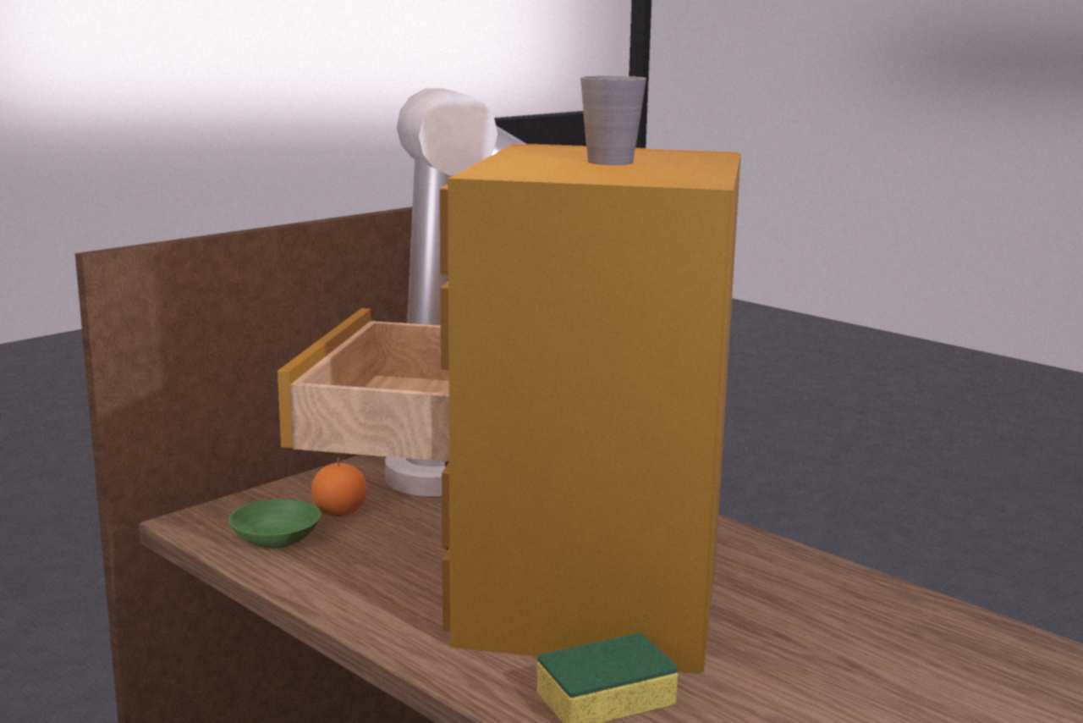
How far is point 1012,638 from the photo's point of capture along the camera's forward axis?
130.9 centimetres

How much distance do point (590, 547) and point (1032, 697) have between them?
17.82 inches

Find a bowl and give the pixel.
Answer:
(275, 521)

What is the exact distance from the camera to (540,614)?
4.079 ft

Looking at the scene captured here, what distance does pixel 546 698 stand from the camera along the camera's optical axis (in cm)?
116.9

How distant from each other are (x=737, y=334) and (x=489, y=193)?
4.840 m

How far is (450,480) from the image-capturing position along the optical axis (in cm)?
122.0

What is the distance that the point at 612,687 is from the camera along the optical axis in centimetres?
113.6

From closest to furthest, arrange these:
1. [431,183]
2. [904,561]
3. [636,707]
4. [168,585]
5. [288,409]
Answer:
[636,707]
[288,409]
[431,183]
[168,585]
[904,561]

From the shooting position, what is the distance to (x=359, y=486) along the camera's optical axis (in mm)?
1568

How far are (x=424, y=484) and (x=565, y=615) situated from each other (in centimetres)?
45.1

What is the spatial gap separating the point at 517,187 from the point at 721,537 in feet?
2.022

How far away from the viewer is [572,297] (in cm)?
114.6

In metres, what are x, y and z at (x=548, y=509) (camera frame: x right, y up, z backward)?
(0.007, -0.145, -1.210)

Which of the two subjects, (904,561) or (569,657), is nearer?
(569,657)

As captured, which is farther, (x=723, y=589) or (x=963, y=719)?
(x=723, y=589)

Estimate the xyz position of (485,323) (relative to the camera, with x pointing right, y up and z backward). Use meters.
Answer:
(-0.053, 0.036, -1.168)

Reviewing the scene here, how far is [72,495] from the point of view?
3.877 meters
